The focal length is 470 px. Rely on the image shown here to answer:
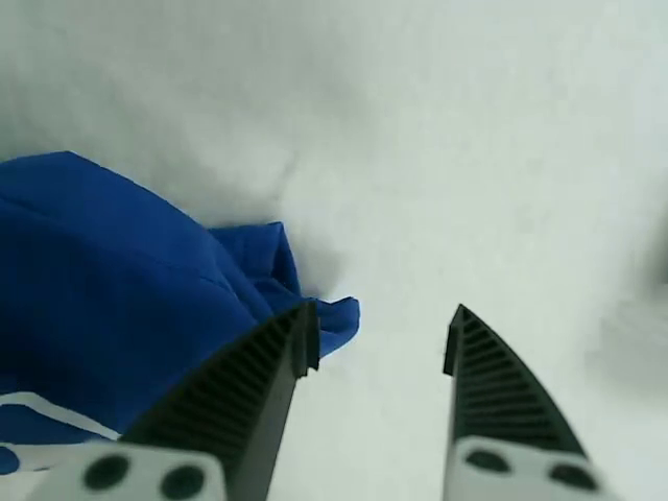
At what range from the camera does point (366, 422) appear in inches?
8.29

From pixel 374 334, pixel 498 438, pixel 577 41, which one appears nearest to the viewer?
pixel 498 438

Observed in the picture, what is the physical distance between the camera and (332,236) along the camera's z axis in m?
0.183

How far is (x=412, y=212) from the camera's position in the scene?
0.179 m

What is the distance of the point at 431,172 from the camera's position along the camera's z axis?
17.4cm

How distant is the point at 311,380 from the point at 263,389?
0.111 metres

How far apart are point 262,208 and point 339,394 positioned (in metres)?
0.088

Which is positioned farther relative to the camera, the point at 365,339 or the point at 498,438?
the point at 365,339

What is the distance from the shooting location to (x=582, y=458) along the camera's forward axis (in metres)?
0.077

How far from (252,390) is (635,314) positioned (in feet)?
0.540

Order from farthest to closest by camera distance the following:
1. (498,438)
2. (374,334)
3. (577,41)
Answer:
(374,334) > (577,41) > (498,438)

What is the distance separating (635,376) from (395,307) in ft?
0.349

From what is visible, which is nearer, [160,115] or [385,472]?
[160,115]

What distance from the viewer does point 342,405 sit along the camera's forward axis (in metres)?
0.208

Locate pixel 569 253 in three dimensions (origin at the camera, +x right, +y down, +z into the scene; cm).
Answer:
(8.7, 0.1, 18.2)

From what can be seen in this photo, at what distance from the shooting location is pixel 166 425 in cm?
8.5

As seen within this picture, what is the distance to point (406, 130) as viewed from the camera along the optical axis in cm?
17.0

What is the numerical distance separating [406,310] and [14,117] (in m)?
0.165

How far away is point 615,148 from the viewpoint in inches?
6.68

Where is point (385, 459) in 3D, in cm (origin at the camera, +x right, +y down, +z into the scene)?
(1.9, 9.6, 21.7)

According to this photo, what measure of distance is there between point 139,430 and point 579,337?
17.3 cm

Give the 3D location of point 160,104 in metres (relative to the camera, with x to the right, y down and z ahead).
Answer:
(-0.066, -0.052, 0.170)

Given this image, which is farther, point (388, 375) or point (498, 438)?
point (388, 375)
